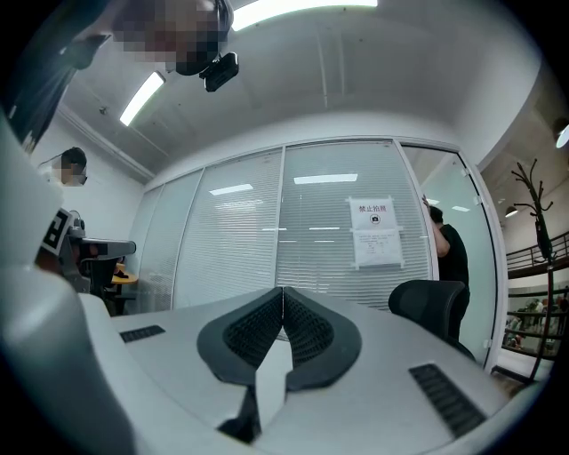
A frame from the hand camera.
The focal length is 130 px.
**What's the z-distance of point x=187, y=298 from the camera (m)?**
about 0.953 m

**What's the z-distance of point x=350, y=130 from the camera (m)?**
about 1.106 m

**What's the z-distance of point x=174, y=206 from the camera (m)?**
about 1.459 m

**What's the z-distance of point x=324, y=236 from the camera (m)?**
about 0.834 m

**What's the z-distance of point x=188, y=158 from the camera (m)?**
about 1.853 m

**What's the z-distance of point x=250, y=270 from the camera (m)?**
about 0.894 m

